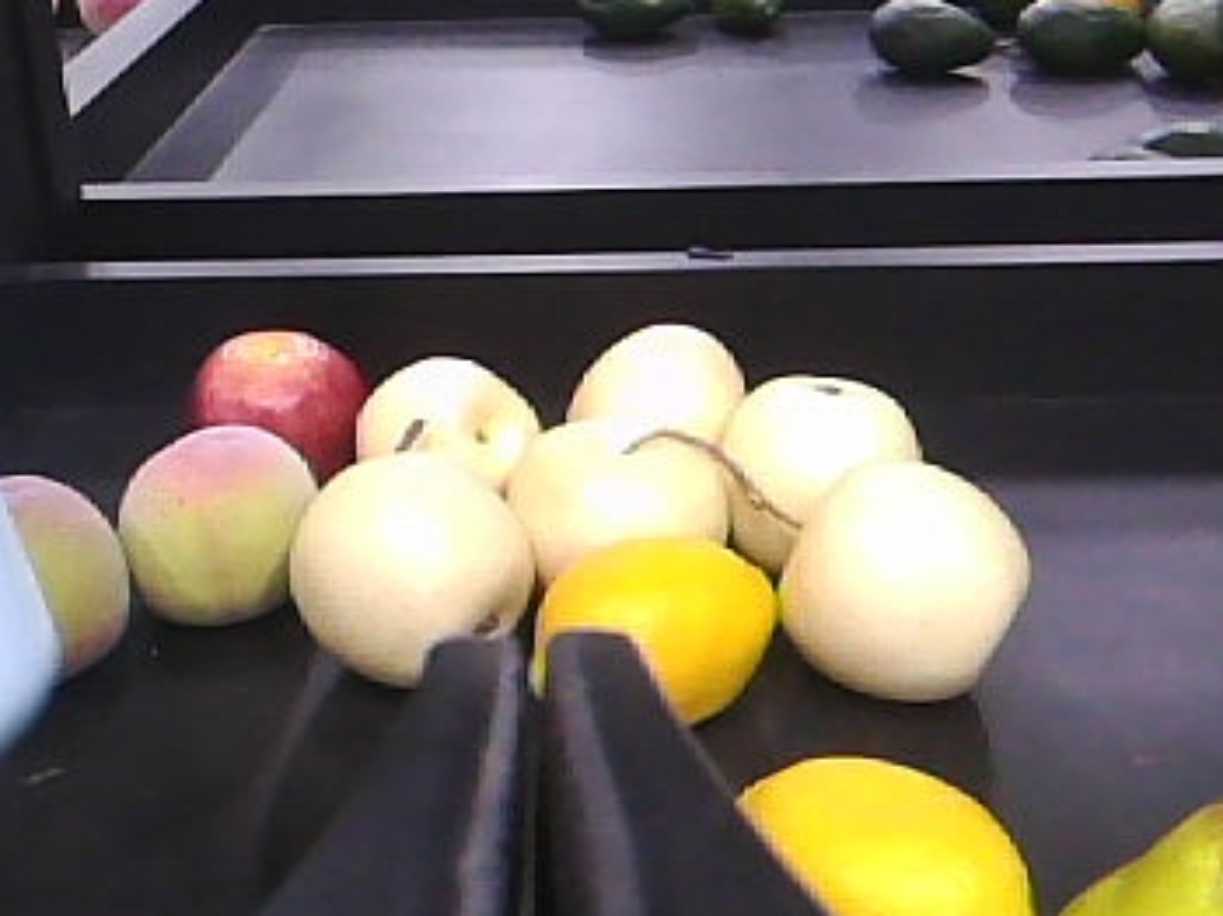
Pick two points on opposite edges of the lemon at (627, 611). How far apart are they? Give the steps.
Real size ≈ 7.5 cm
Edges: (549, 589), (764, 650)
Apparent size = √((764 - 549)² + (650 - 589)²) = 223 px
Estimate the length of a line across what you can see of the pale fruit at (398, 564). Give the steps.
Real size ≈ 7.9 cm
Edges: (305, 617), (504, 506)
Apparent size = √((504 - 305)² + (617 - 506)²) = 228 px
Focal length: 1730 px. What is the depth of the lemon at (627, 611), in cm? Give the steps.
Depth = focal length × real size / apparent size = 1730 × 7.5 / 223 = 58.2 cm
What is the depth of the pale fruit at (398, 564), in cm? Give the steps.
Depth = focal length × real size / apparent size = 1730 × 7.9 / 228 = 59.9 cm
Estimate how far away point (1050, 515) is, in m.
0.712
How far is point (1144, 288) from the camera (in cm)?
79.0
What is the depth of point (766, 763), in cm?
56.6
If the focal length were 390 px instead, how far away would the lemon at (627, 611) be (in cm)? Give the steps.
Depth = focal length × real size / apparent size = 390 × 7.5 / 223 = 13.1 cm
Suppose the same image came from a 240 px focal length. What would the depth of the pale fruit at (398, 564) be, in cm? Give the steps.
Depth = focal length × real size / apparent size = 240 × 7.9 / 228 = 8.3 cm
